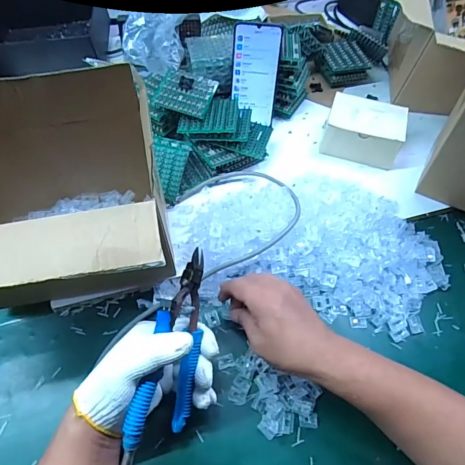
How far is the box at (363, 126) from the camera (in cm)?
64.5
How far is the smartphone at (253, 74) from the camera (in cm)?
63.6
